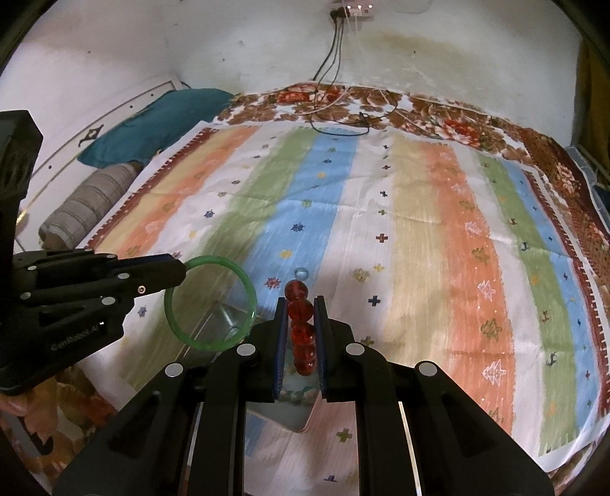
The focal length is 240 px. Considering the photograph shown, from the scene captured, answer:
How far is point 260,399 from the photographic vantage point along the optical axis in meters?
0.063

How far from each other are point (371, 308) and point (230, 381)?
0.850 ft

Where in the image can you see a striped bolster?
[84, 206]

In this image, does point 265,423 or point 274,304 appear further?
point 274,304

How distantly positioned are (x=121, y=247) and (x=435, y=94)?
3.907ft

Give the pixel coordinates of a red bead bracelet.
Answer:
(301,309)

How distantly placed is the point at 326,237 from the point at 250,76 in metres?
1.000

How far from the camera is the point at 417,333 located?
0.260 meters

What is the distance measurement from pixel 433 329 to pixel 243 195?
429mm

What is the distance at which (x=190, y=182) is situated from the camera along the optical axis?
542 mm

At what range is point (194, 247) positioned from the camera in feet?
1.270

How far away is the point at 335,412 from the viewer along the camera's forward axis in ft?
0.671

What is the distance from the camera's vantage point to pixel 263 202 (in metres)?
0.457

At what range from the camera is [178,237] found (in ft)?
1.331

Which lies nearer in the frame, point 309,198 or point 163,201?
point 309,198

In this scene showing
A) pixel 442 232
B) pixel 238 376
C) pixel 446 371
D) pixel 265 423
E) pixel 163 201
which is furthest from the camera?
pixel 163 201

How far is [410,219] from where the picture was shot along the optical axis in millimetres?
389

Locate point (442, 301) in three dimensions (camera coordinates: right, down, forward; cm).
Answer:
(19.6, 7.3, 28.5)

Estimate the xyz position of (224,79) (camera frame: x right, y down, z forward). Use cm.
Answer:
(-40.6, -86.6, 91.2)

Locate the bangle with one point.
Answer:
(250, 290)
